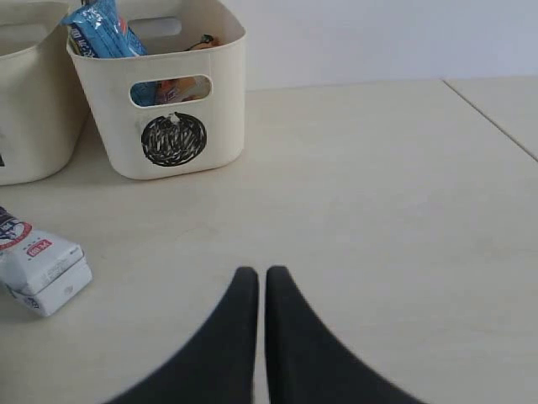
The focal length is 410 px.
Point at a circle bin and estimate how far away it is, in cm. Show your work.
Position in the image: (135, 132)
Edge pixels: (84, 89), (244, 89)
Apparent size = 244 - 84 = 160 px
Physical size: about 15.7 cm
Depth = focal length * physical size / apparent size = 410 * 15.7 / 160 = 40.2 cm
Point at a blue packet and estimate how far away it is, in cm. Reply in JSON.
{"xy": [99, 34], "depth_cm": 41.7}
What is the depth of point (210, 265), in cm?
36.4
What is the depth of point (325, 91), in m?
0.66
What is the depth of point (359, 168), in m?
0.48
